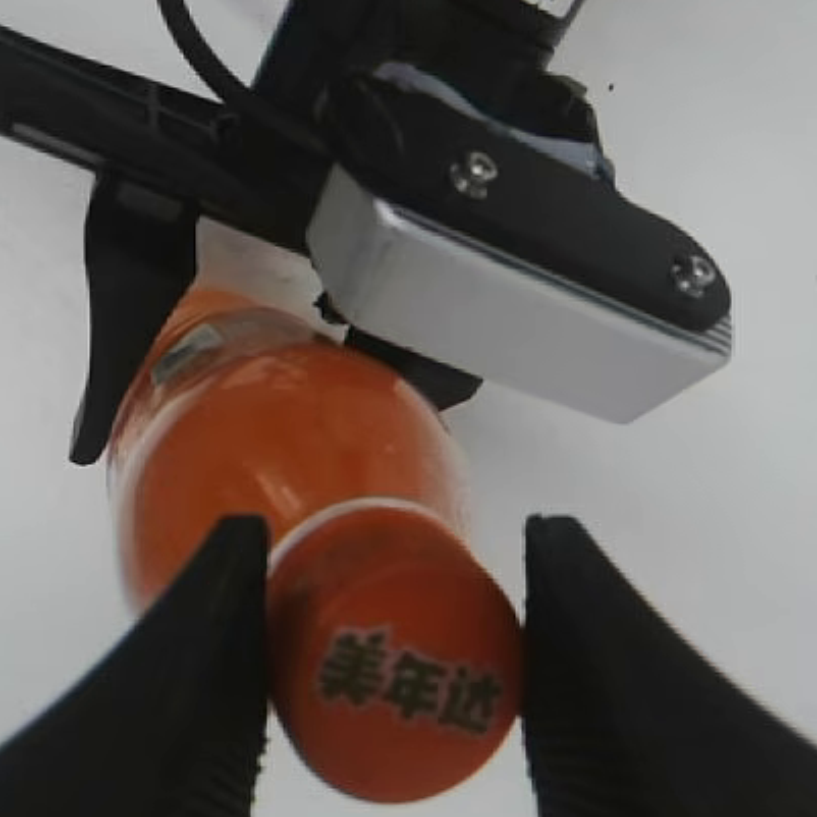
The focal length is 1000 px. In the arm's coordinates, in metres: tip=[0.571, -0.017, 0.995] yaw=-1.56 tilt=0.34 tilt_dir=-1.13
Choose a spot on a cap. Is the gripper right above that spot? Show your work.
Cap: pixel (396, 685)
Where the gripper would land: (401, 594)
Gap right in the picture: about -0.003 m
Gap up in the picture: about -0.007 m
Picture right, in the arm's axes = (cos(yaw), sin(yaw)) = (cos(-1.56), sin(-1.56)) = (0.011, -1.000)
Picture up, in the arm's axes = (-sin(yaw), cos(yaw)) = (1.000, 0.011)
Move = gap right * picture right + gap up * picture up = -0.003 * (0.011, -1.000) + (-0.007) * (1.000, 0.011) = (-0.007, 0.003) m
Target = tip + move = (0.571, -0.017) + (-0.007, 0.003) = (0.564, -0.014) m
Distance to move = sqrt((-0.007)^2 + 0.003^2) = 0.008 m
Lined up (within 0.02 m)? 0.008 < 0.02, so yes
